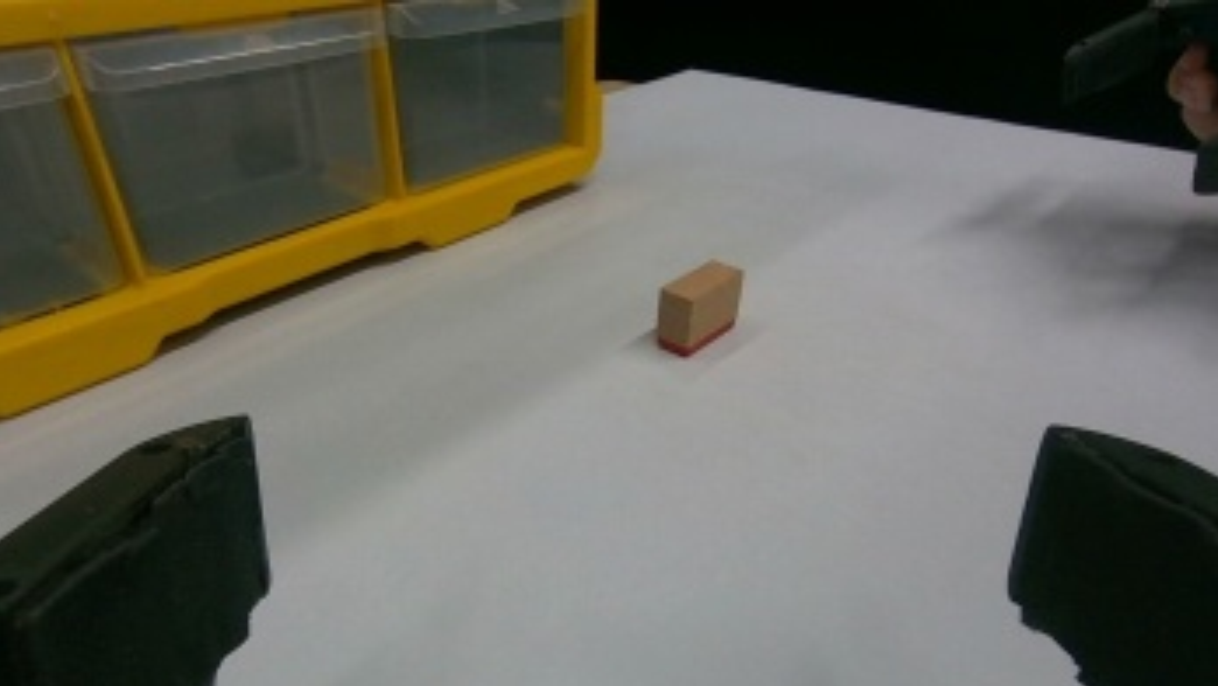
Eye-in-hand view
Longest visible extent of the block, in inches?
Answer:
~1.6 inches
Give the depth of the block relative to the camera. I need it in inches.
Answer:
~11.1 inches
